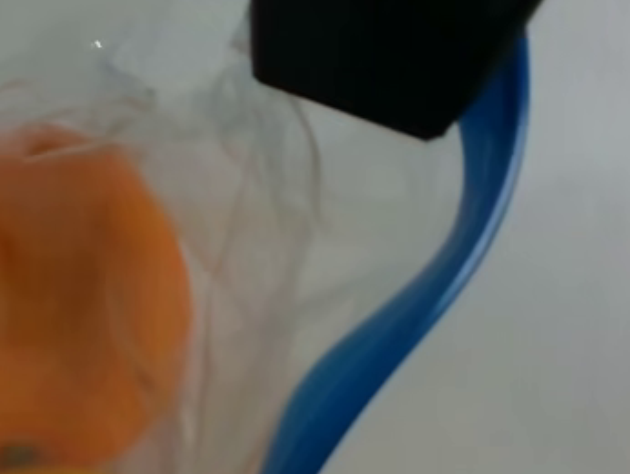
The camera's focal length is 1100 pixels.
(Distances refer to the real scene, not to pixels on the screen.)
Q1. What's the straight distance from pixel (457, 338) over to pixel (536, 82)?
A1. ~61 millimetres

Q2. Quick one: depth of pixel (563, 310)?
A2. ~231 millimetres

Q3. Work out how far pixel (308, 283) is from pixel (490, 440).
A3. ~53 millimetres

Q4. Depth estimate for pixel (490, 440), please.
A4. ~225 millimetres

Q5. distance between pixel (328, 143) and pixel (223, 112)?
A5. ~28 millimetres

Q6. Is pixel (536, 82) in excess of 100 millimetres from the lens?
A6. yes

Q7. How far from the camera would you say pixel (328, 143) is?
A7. ~259 millimetres

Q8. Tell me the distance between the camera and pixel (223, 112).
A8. ~267 millimetres

